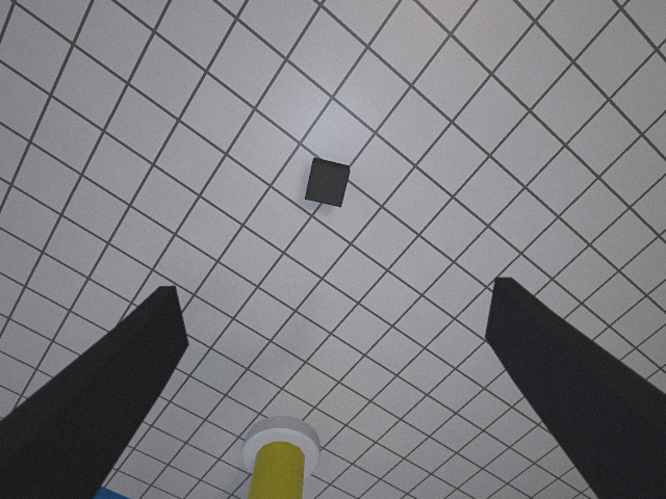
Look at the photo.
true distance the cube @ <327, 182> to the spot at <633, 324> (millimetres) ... 356
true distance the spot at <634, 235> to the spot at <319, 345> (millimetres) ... 322
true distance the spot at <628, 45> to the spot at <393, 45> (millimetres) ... 184
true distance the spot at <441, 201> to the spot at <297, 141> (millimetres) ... 139
